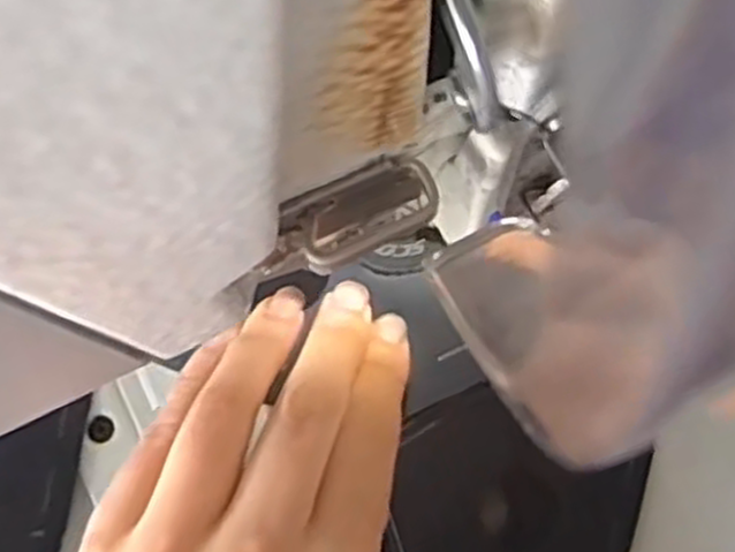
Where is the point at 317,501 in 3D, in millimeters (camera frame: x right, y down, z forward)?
(-11, 50, 209)

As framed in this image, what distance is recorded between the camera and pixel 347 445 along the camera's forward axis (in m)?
0.219

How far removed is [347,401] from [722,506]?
0.258m

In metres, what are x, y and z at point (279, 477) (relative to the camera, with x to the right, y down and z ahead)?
(-0.019, 0.044, 0.208)

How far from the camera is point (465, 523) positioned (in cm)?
38.9

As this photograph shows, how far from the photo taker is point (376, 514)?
216 millimetres

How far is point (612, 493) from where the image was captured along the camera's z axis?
0.402 m

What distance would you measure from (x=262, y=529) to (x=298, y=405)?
0.029 metres

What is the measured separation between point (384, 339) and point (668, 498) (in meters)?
0.229

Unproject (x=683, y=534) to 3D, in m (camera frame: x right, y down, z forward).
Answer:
(0.143, 0.117, 0.407)

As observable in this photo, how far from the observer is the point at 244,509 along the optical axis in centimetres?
20.6

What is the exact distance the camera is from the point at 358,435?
22.2 centimetres

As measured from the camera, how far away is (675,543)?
406 mm

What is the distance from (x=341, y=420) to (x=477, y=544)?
0.627ft

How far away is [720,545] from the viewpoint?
0.403 m

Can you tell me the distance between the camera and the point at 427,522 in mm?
387
